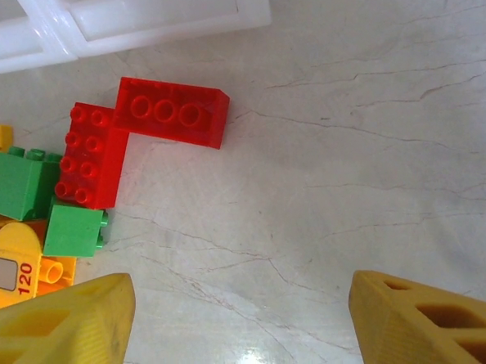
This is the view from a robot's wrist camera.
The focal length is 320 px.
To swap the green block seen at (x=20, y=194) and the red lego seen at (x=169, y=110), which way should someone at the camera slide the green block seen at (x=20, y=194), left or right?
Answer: Right
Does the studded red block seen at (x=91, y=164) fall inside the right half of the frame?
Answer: No
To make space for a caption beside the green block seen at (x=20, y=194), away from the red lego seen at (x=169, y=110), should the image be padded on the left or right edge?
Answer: Left
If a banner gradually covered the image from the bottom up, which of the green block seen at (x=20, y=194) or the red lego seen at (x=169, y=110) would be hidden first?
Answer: The green block
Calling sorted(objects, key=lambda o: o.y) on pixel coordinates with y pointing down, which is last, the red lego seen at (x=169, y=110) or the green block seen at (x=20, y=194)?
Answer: The green block
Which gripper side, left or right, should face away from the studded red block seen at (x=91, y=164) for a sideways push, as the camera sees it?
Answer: Right
